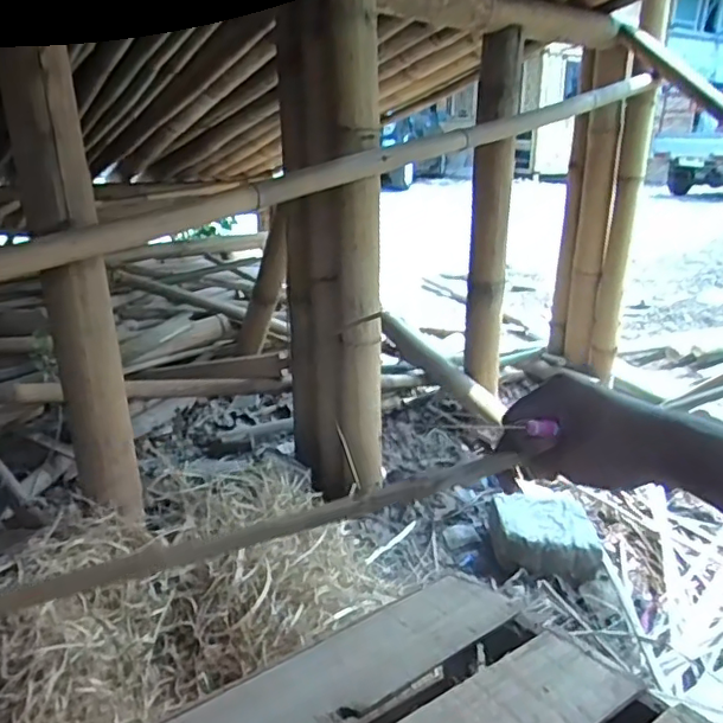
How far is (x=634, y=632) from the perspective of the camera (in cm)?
112.9

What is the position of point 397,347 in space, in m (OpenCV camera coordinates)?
(0.110, -0.042, 2.011)

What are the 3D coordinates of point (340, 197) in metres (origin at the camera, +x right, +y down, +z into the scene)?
(-0.040, -0.318, 1.277)

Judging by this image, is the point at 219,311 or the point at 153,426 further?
the point at 219,311

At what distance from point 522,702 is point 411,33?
5.511 feet

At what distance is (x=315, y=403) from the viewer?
152.4 cm

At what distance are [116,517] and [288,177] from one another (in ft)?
2.346

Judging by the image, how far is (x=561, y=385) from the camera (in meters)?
0.436

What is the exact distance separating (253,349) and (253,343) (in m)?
0.020

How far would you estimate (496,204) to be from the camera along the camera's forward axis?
168.6cm

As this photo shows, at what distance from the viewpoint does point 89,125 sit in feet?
6.305

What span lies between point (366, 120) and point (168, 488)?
831mm

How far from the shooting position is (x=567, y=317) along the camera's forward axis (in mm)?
2184

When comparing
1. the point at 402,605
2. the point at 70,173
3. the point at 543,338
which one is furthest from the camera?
the point at 543,338

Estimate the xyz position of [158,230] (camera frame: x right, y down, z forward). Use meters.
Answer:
(-0.319, -0.206, 1.036)

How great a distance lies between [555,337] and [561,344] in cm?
4.1

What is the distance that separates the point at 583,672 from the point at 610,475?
22.1 cm

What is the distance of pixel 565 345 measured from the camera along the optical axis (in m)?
2.215

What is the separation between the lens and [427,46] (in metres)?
1.887

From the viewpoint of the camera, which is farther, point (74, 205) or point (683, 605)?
point (683, 605)

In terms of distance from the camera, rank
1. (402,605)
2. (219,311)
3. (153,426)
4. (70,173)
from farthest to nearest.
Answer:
(219,311) → (153,426) → (70,173) → (402,605)

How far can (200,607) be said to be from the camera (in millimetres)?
1020

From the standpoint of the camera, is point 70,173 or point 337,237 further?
point 337,237
